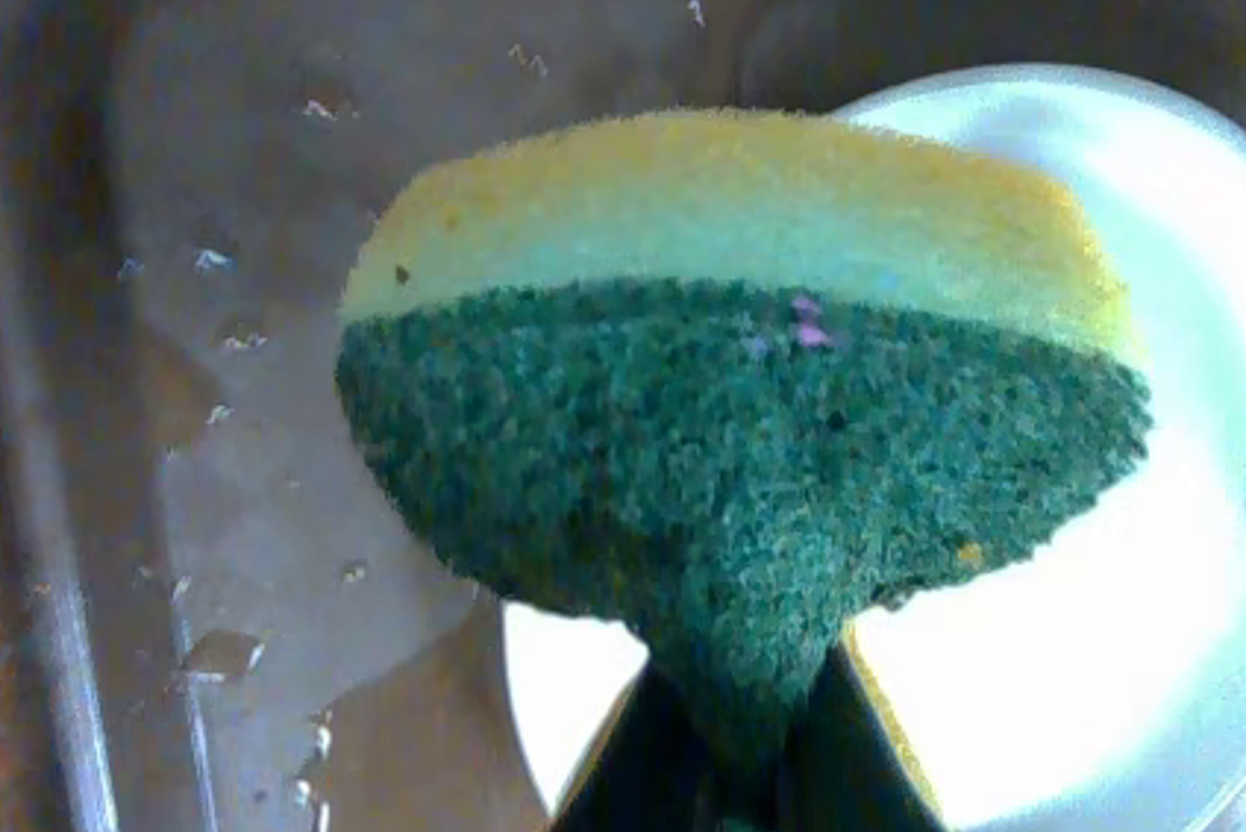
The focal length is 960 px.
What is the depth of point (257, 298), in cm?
15.7
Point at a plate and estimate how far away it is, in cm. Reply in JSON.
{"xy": [1085, 674], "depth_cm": 22.7}
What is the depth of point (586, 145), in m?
0.08
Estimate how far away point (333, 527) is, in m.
0.17
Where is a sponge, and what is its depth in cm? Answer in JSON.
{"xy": [744, 386], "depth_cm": 6.7}
